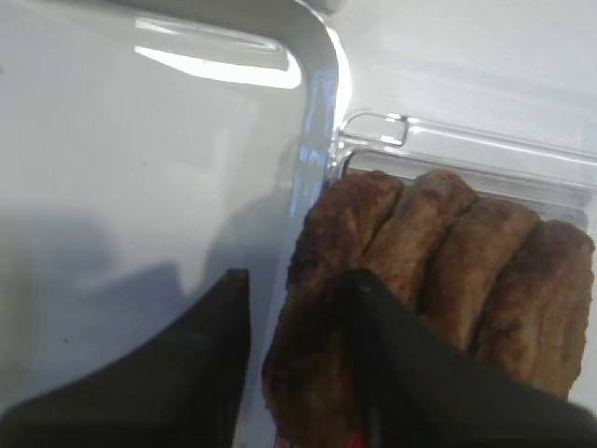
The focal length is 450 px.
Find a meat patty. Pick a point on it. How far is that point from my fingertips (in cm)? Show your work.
Where the fingertips would meet: pixel (299, 303), depth ~ 12.2 cm
Meat patty: pixel (483, 238), depth ~ 13.7 cm
Forward = object depth - fingertip depth = 13.7 - 12.2 = 1.5 cm
Right of the fingertips ~ 5.5 cm
Down from the fingertips ~ -1.7 cm
Distance = sqrt(forward**2 + right**2 + down**2) = sqrt(1.5**2 + 5.5**2 + (-1.7)**2) = 5.9 cm
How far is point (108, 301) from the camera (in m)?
0.180
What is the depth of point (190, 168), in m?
0.180
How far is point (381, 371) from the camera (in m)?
0.083
